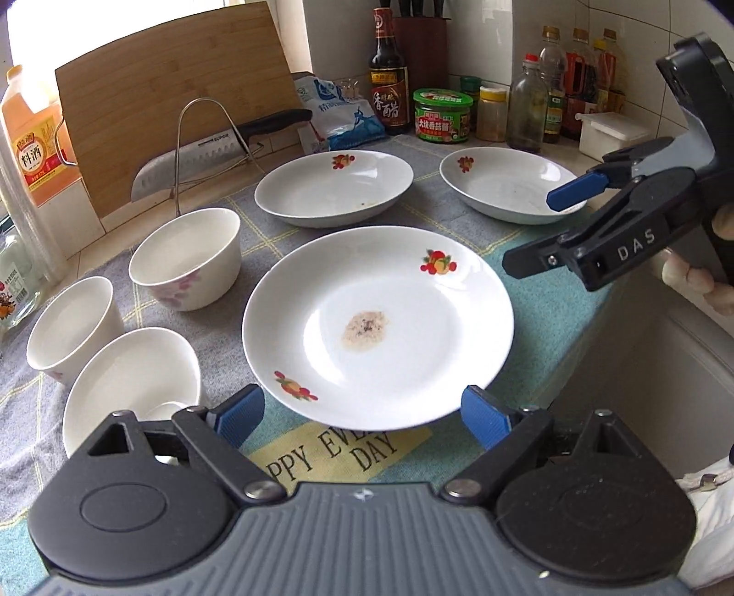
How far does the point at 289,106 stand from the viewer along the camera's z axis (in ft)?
1.534

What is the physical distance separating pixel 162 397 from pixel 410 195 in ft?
1.091

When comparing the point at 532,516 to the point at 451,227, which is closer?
the point at 532,516

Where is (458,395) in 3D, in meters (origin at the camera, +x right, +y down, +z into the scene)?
(0.054, 0.050, 0.184)

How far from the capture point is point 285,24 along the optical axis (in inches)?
18.79

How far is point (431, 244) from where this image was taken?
0.895ft

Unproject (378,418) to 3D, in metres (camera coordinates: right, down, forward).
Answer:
(0.008, 0.062, 0.184)

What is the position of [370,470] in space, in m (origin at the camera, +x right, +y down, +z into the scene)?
(0.004, 0.091, 0.177)

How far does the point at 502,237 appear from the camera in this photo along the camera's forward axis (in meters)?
0.319

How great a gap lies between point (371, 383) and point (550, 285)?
0.588 feet

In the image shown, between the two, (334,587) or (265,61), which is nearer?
(334,587)

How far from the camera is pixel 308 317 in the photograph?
25.3cm

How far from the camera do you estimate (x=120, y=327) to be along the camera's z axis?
24.4 centimetres

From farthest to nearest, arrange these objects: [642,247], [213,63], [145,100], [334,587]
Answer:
[213,63] > [145,100] > [642,247] > [334,587]

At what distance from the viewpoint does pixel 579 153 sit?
0.498m

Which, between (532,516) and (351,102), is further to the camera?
(351,102)

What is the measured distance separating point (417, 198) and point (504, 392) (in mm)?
254

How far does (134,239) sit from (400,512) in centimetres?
49.5

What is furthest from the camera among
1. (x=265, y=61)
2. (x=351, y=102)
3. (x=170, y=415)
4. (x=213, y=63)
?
(x=351, y=102)

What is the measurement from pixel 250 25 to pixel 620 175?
0.541 m

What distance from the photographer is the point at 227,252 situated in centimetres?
25.4

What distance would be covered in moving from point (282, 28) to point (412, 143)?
366mm

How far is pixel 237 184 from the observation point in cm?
46.9
